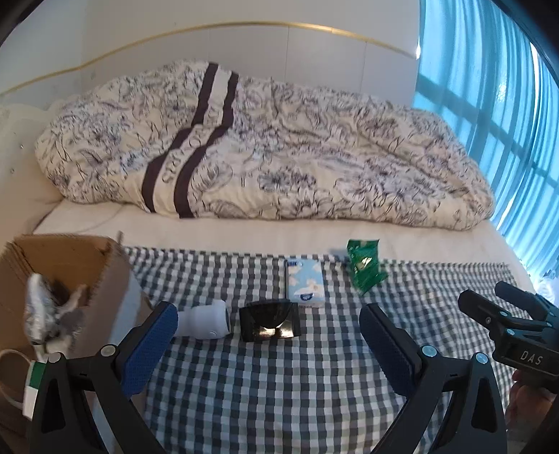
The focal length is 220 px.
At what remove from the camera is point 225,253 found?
35.4 cm

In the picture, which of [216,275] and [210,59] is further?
[210,59]

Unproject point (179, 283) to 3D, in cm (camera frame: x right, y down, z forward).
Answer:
(-14.9, 8.3, 30.1)

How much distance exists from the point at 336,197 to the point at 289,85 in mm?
598

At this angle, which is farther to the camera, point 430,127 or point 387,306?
point 430,127

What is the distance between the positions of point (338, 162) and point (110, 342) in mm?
516

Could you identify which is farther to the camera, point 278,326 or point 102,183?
point 102,183

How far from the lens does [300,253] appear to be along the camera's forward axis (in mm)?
377

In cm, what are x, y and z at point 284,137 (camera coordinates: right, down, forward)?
(1.6, -26.8, 62.4)

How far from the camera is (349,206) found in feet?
1.392

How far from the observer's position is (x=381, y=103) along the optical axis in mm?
651

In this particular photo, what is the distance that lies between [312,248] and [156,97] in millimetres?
662

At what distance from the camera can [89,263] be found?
166 millimetres

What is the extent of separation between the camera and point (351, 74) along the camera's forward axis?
0.894m

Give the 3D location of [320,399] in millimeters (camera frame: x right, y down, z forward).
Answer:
(48, 187, 186)

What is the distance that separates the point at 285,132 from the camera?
2.067 feet

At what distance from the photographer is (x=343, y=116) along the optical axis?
2.102 feet

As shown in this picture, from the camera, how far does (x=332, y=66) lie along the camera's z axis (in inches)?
34.42

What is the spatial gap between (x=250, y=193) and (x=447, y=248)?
45.7 centimetres

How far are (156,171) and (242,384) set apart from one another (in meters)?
0.445

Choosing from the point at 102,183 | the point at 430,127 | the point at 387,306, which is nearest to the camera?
the point at 387,306

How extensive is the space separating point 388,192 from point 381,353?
41.6 centimetres

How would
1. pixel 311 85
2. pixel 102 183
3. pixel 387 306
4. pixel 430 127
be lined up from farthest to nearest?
pixel 311 85, pixel 430 127, pixel 102 183, pixel 387 306
